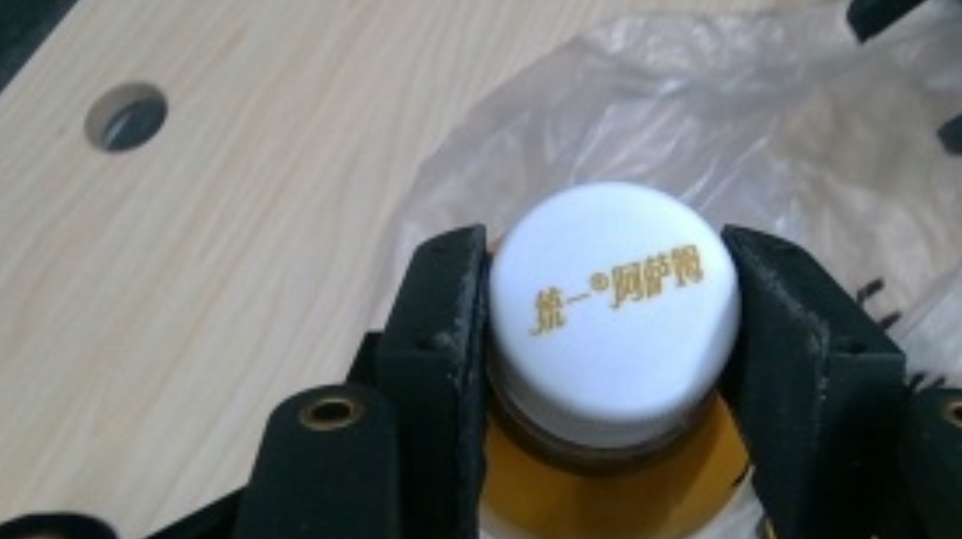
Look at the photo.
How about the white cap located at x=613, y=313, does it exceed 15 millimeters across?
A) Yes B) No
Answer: A
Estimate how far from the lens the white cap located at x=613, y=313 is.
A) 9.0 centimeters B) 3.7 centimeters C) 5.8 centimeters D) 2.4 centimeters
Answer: A
